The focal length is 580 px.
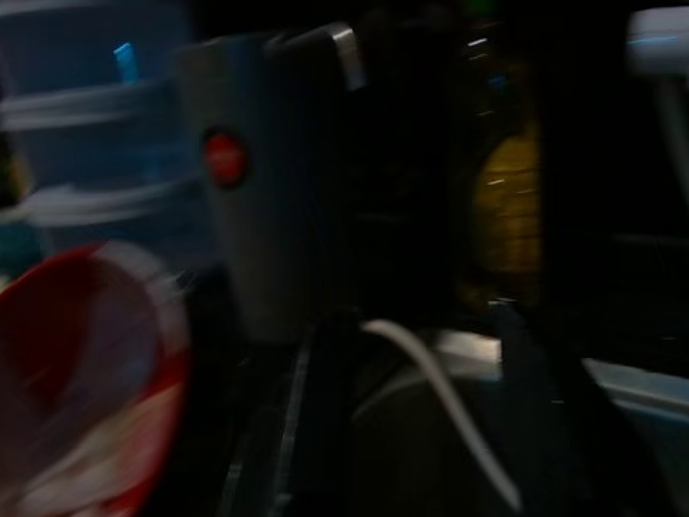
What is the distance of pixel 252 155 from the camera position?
411 millimetres

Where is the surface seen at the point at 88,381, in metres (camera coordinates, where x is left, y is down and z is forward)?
(0.131, 0.062, 0.302)

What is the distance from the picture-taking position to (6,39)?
0.547 metres

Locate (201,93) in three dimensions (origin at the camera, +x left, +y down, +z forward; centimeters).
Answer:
(10.4, -12.1, 41.5)

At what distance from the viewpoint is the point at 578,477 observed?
0.214 feet

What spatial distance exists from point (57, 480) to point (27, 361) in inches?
2.48

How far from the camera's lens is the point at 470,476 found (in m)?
0.459

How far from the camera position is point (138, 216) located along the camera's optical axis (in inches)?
23.25

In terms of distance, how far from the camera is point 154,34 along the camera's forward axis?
55.8cm

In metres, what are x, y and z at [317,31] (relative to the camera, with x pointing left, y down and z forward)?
(0.016, -0.133, 0.329)

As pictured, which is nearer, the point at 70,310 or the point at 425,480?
the point at 70,310

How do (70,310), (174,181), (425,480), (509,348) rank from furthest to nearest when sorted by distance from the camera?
(174,181) → (425,480) → (70,310) → (509,348)

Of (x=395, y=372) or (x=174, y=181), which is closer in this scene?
(x=395, y=372)

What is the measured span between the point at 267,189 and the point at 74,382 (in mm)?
181

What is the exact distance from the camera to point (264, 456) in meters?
0.070

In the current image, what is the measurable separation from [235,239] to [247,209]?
0.033 meters

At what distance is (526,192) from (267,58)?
225 millimetres

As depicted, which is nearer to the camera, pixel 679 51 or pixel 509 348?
pixel 509 348

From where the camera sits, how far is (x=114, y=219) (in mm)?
584

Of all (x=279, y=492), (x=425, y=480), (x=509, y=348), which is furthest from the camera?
(x=425, y=480)

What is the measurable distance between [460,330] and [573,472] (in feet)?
1.403

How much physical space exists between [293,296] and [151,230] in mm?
229

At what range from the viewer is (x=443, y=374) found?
1.465 feet
